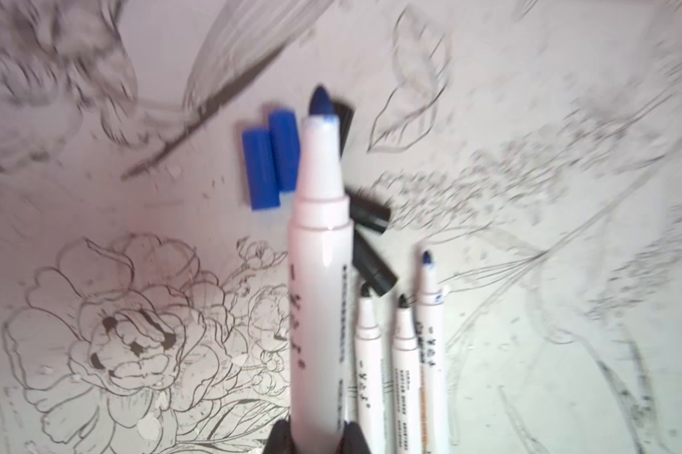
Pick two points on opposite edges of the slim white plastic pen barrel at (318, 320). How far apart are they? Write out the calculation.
Physical span ~ 1.2 cm
Opposite edges: (290, 319), (346, 321)
Apparent span = sqrt((346 - 290)**2 + (321 - 319)**2) = 56 px
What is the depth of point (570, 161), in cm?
17.9
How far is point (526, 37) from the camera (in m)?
0.170
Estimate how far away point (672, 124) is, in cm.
18.3
